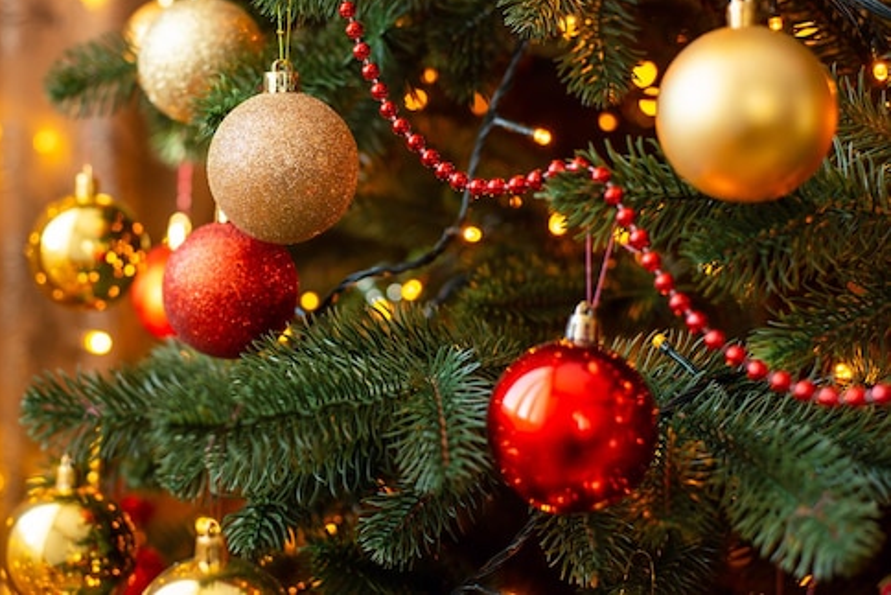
- Need depth of the red shiny bauble at 571,428 from the camera.
A. 58.3 cm B. 35.4 cm C. 21.5 cm
- A.
- Can I get the width of the red shiny bauble at 571,428?
A. 6.0 cm B. 3.0 cm
- A.
